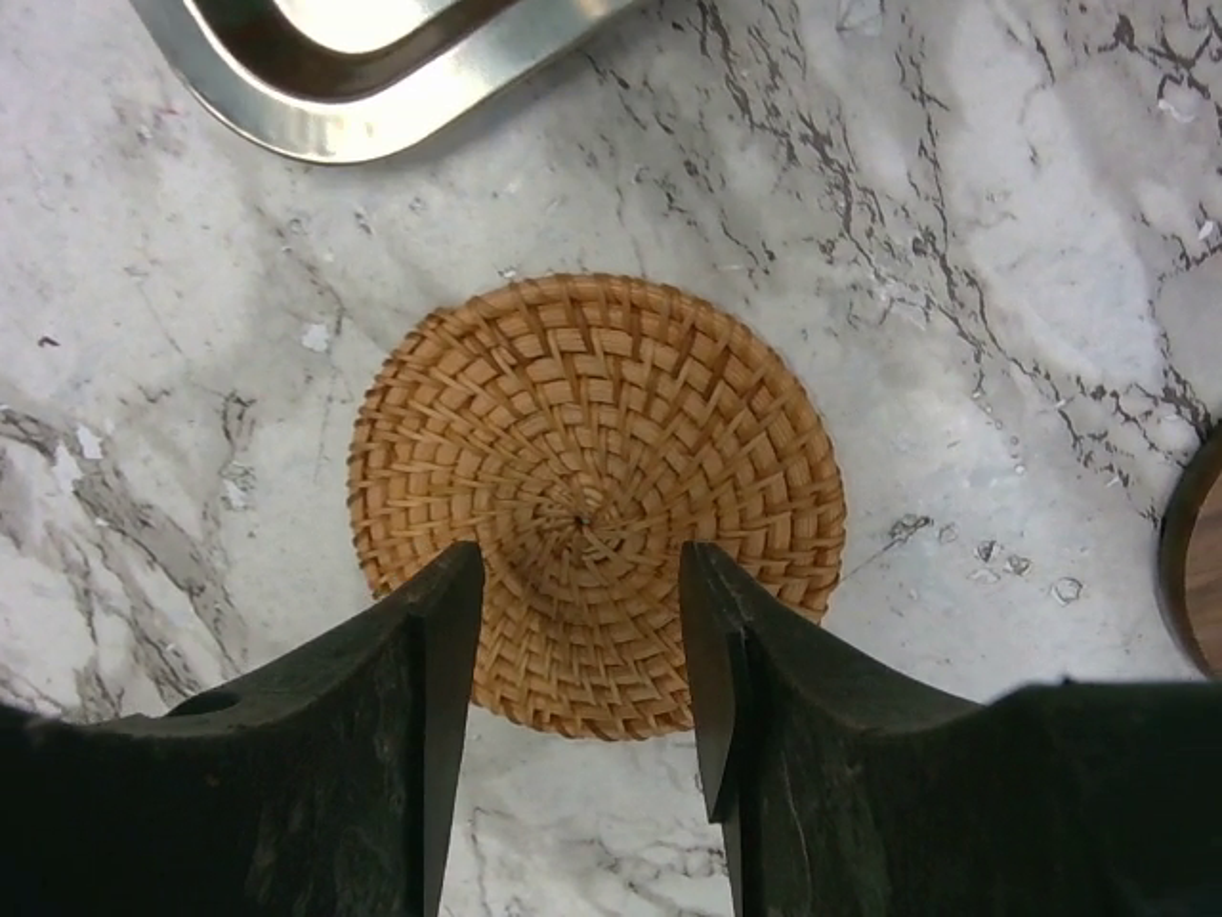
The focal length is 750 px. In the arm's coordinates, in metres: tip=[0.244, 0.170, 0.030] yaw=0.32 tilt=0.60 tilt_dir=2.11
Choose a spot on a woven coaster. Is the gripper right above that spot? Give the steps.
Woven coaster: pixel (579, 425)
Where the gripper would land: (589, 531)
Gap right in the image ≈ -0.002 m
Gap up in the image ≈ 0.024 m
Image right, in the arm's axes = (cos(yaw), sin(yaw)) = (cos(0.32), sin(0.32)) = (0.949, 0.315)
Image up, in the arm's axes = (-sin(yaw), cos(yaw)) = (-0.315, 0.949)
Move = gap right · image right + gap up · image up = -0.002 · (0.949, 0.315) + 0.024 · (-0.315, 0.949) = (-0.009, 0.022) m
Target = tip + move = (0.244, 0.170) + (-0.009, 0.022) = (0.235, 0.192) m
Distance to move = √((-0.009)² + 0.022²) = 0.024 m
Lined up (within 0.02 m)? 0.024 ≥ 0.02, so no
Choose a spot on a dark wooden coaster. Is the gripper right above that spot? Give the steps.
Dark wooden coaster: pixel (1190, 545)
Where the gripper would land: (589, 531)
Gap right in the image ≈ 0.116 m
Gap up in the image ≈ 0.005 m
Image right, in the arm's axes = (cos(yaw), sin(yaw)) = (cos(0.32), sin(0.32)) = (0.949, 0.315)
Image up, in the arm's axes = (-sin(yaw), cos(yaw)) = (-0.315, 0.949)
Move = gap right · image right + gap up · image up = 0.116 · (0.949, 0.315) + 0.005 · (-0.315, 0.949) = (0.109, 0.041) m
Target = tip + move = (0.244, 0.170) + (0.109, 0.041) = (0.353, 0.211) m
Distance to move = √(0.109² + 0.041²) = 0.116 m
Lined up (within 0.02 m)? 0.116 ≥ 0.02, so no
